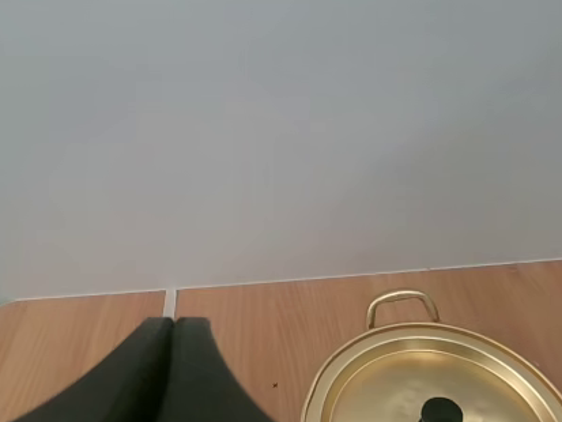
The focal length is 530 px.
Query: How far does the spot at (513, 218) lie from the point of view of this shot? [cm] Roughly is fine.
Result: About 50 cm.
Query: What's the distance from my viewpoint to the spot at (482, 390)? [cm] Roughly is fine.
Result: About 37 cm.
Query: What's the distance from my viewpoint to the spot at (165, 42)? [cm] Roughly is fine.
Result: About 37 cm.
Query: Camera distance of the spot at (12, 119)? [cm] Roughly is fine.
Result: About 41 cm.
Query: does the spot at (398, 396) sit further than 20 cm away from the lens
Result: Yes.
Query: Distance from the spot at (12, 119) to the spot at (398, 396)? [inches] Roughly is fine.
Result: About 14 in.
